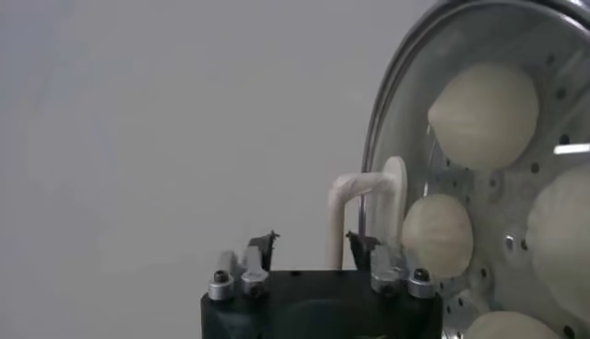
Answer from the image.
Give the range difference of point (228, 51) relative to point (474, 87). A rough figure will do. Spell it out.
Three hundred forty-four millimetres

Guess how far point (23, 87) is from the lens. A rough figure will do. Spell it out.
Four hundred ninety-seven millimetres

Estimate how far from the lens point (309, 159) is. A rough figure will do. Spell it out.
Five hundred forty millimetres

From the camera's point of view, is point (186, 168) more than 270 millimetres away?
Yes

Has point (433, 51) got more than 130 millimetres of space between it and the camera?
Yes

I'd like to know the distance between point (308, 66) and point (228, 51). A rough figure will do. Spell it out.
One hundred forty-six millimetres

